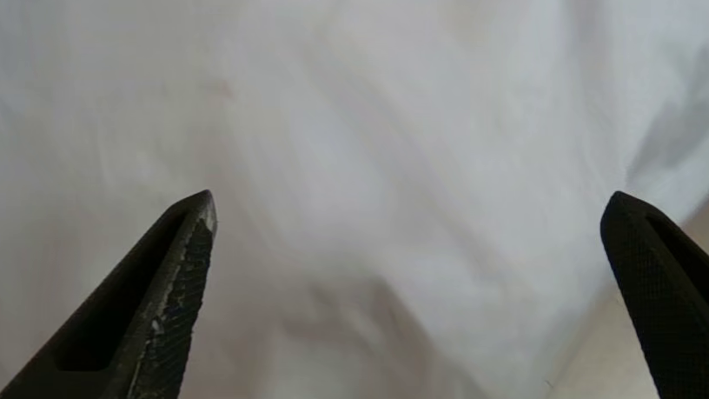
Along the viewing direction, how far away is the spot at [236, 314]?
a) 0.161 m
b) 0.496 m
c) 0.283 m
a
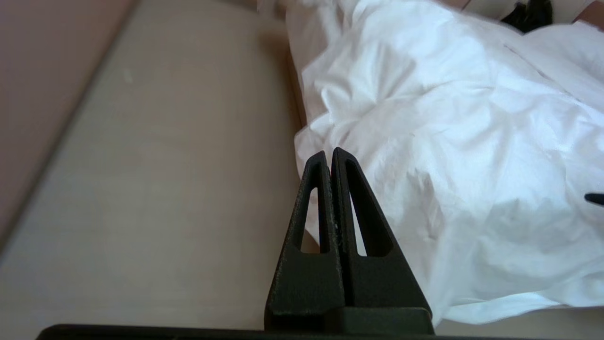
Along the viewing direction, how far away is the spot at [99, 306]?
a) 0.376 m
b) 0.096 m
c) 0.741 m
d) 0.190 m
c
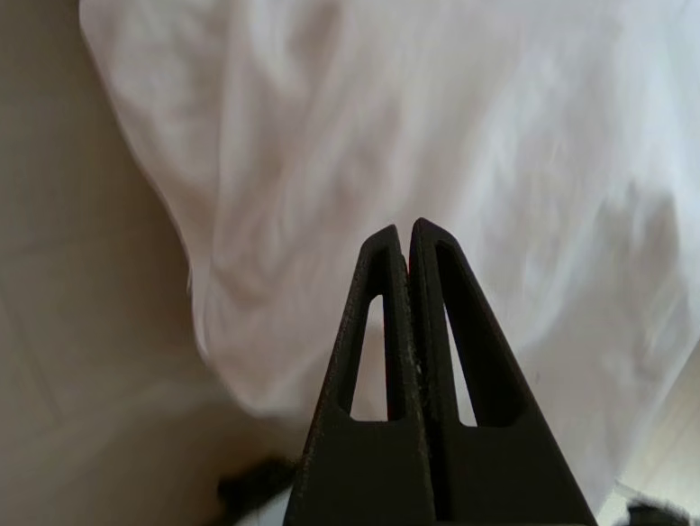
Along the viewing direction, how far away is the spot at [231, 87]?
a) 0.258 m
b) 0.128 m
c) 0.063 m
a
